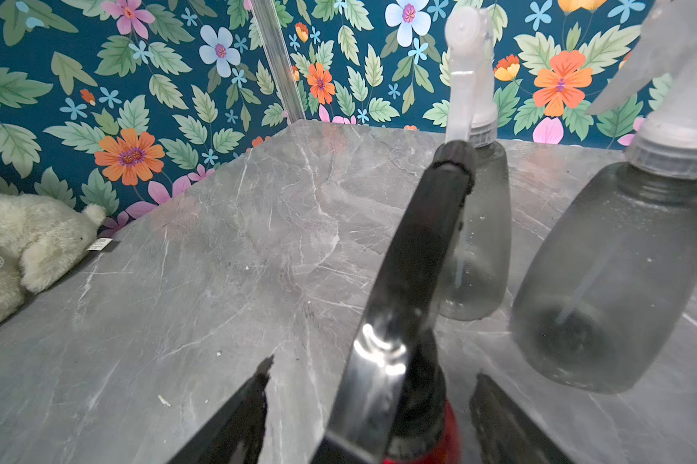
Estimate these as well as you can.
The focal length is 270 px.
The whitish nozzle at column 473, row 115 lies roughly 0.129m from the fingertips.
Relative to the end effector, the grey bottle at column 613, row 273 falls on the right.
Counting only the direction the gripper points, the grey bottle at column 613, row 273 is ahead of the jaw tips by 0.061m.
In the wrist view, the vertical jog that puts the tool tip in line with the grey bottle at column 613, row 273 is 0.006m up.
